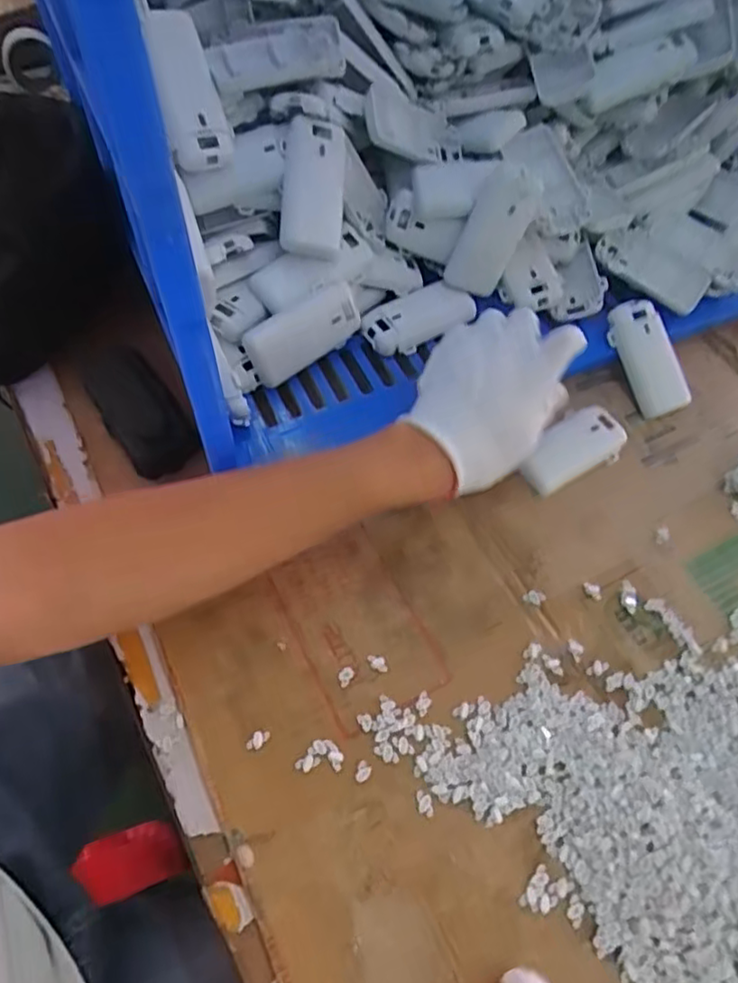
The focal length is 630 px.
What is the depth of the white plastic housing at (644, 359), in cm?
52.1
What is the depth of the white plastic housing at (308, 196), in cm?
46.1
